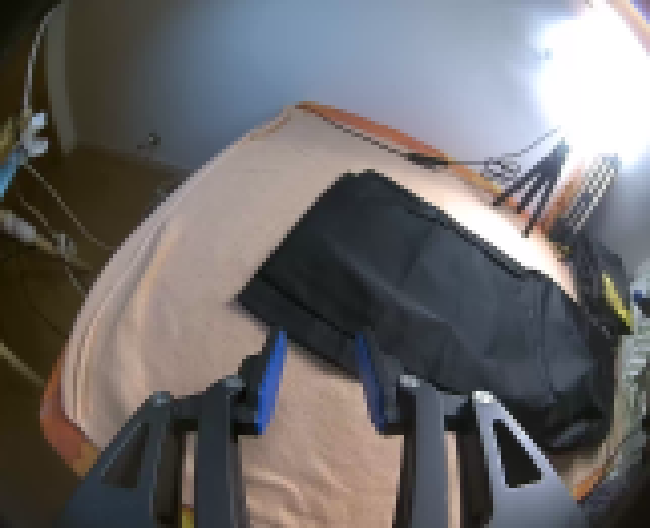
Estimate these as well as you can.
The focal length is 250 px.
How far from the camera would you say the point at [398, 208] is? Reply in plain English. Roughly 24.5 cm from the viewpoint.
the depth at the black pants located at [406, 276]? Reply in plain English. It's roughly 19.9 cm from the lens.
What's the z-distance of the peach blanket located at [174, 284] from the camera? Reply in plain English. The peach blanket located at [174, 284] sits about 15.2 cm away.
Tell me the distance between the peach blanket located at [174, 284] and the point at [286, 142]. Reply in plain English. 21.5 cm or so.
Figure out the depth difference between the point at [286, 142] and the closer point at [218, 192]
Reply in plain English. The point at [286, 142] is farther by 7.0 cm.
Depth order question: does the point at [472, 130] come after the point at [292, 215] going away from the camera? yes
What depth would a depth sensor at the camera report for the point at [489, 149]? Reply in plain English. I'd estimate 35.3 cm.
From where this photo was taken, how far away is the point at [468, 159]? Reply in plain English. The point at [468, 159] sits about 38.7 cm away.
